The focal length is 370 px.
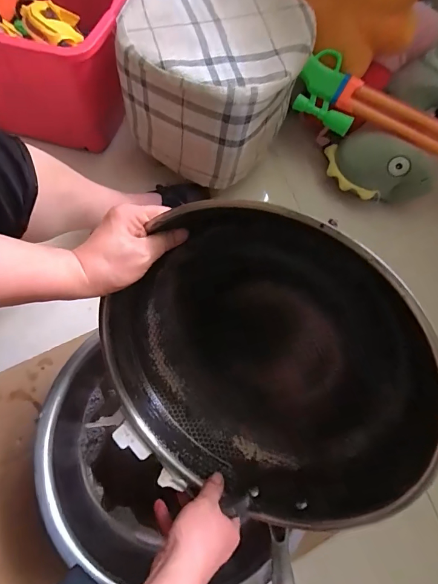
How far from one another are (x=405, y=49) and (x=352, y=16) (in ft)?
0.40

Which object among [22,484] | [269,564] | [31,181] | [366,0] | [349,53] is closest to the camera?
[31,181]

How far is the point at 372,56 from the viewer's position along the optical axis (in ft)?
2.29

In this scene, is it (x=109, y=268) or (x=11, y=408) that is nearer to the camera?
(x=109, y=268)

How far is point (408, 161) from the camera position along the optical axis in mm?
695

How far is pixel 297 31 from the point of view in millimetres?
540

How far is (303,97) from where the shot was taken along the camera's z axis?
2.322 ft

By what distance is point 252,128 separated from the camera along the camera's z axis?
1.857 feet

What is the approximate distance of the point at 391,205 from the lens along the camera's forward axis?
30.19 inches

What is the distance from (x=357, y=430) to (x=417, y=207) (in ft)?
1.71

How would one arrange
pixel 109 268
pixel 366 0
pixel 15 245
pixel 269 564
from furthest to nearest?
pixel 366 0 → pixel 269 564 → pixel 109 268 → pixel 15 245

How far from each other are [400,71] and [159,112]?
0.52 metres

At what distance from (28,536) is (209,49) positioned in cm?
71.9

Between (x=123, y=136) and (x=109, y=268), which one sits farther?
(x=123, y=136)

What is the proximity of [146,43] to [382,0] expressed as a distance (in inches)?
15.83

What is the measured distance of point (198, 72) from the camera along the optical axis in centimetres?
49.6

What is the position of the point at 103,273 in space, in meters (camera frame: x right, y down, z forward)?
(-0.105, -0.017, 0.322)

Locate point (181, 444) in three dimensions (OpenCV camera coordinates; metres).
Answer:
(-0.049, 0.185, 0.457)

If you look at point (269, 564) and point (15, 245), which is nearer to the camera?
point (15, 245)

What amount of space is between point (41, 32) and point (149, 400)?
60.0 cm

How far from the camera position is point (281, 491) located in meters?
0.42

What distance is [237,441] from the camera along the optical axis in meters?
0.46

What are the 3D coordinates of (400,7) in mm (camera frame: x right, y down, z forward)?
(290, -463, 617)
